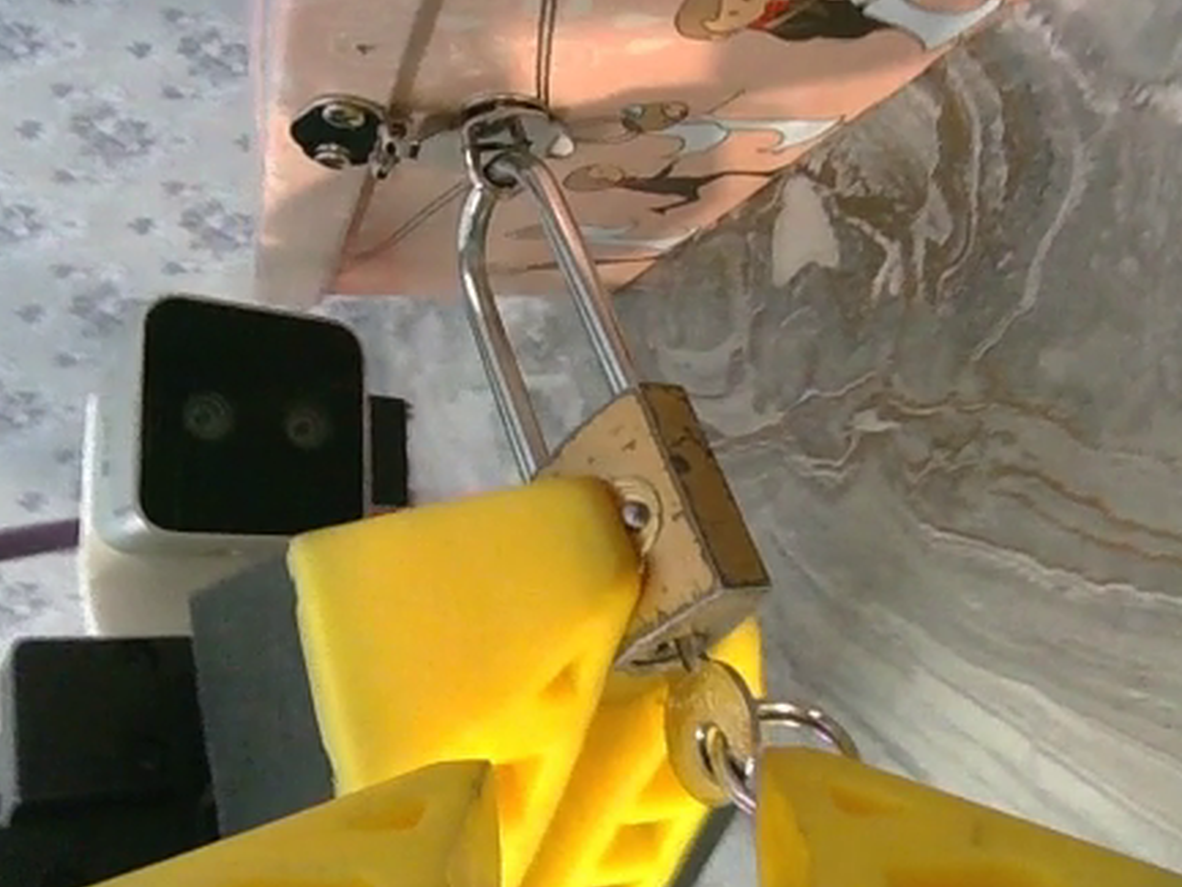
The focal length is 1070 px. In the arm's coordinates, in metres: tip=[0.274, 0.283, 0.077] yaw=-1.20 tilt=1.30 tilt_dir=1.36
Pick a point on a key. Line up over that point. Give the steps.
Key: pixel (702, 746)
Going straight down, the gripper lands at: (1158, 750)
Gap right in the picture ≈ -0.024 m
Gap up in the picture ≈ 0.000 m
Picture right, in the arm's axes = (cos(yaw), sin(yaw)) = (cos(-1.20), sin(-1.20)) = (0.362, -0.932)
Picture up, in the arm's axes = (-sin(yaw), cos(yaw)) = (0.932, 0.362)
Move = gap right · picture right + gap up · picture up = -0.024 · (0.362, -0.932) + 0.000 · (0.932, 0.362) = (-0.009, 0.022) m
Target = tip + move = (0.274, 0.283) + (-0.009, 0.022) = (0.265, 0.305) m
Distance to move = √((-0.009)² + 0.022²) = 0.024 m
Lined up before moving (within 0.02 m)? 0.024 ≥ 0.02, so no
